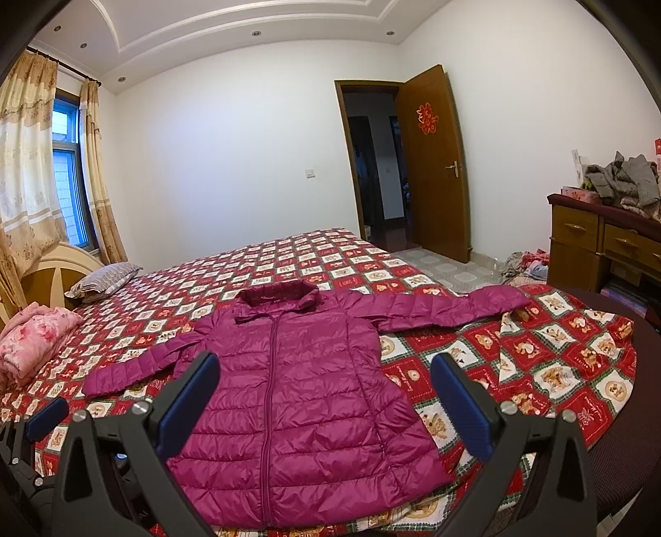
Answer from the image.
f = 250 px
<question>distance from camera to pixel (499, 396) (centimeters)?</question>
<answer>~25.4 cm</answer>
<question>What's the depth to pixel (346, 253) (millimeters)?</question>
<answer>~1049 mm</answer>
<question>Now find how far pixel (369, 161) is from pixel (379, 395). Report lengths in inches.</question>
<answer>~163.7 in</answer>
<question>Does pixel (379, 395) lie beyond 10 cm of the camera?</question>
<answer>Yep</answer>
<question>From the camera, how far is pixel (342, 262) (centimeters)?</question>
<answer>~95.6 cm</answer>
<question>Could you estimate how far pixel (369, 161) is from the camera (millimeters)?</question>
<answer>~3807 mm</answer>
